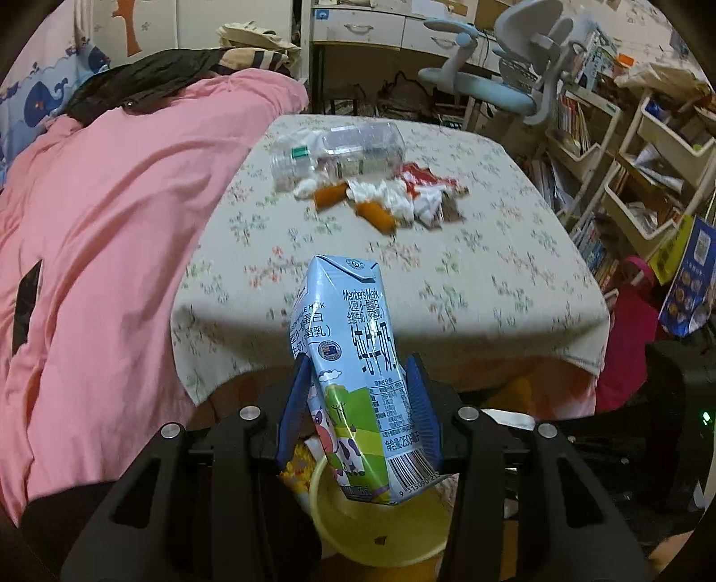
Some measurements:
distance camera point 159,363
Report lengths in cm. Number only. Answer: 18
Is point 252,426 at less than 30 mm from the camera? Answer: no
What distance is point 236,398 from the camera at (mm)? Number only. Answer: 304
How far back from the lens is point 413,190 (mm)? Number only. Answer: 299
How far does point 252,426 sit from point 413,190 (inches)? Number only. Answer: 12
